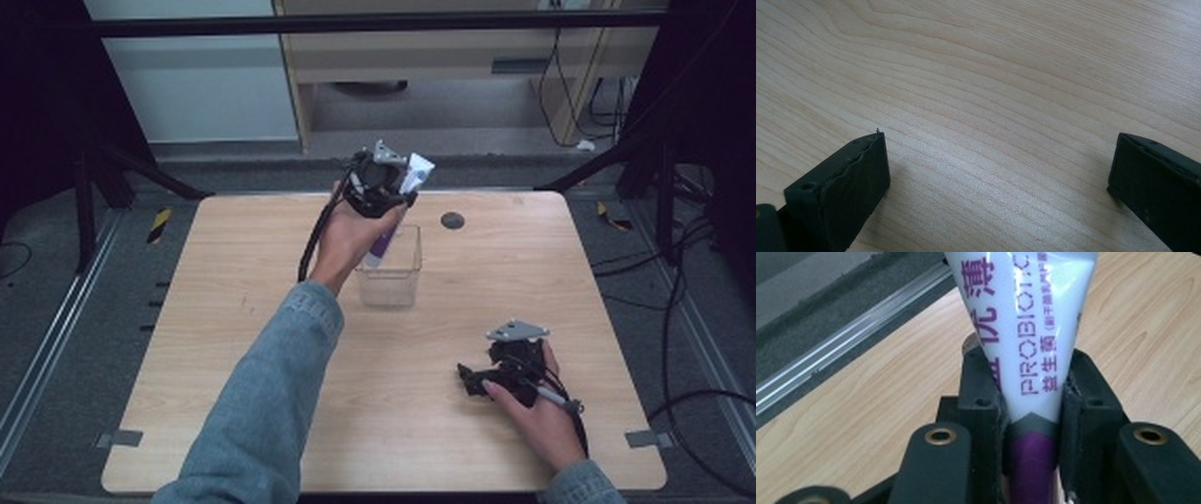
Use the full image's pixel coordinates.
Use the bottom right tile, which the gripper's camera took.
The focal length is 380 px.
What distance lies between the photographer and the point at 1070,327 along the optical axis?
0.083 meters

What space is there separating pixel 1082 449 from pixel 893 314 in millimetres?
1193

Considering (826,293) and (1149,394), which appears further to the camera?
(826,293)

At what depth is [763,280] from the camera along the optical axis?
134.0cm

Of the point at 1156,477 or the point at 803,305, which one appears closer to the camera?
the point at 1156,477

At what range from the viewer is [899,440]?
1.018 feet

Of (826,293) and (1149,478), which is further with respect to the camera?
(826,293)

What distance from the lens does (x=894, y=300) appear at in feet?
4.054

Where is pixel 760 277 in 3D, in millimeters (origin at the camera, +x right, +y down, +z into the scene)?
(-787, -363, 1353)

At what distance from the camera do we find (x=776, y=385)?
1.079 metres

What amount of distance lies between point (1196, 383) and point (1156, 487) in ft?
0.991

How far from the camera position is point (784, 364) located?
3.722 feet

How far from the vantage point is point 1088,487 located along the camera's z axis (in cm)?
8.2

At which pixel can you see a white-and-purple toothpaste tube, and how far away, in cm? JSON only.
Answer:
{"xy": [1025, 277], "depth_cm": 7.8}

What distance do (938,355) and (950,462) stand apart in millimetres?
292

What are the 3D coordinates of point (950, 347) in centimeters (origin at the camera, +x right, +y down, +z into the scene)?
(-2.6, -2.9, 35.9)

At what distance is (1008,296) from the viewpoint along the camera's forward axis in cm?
7.9

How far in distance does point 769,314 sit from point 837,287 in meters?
0.233
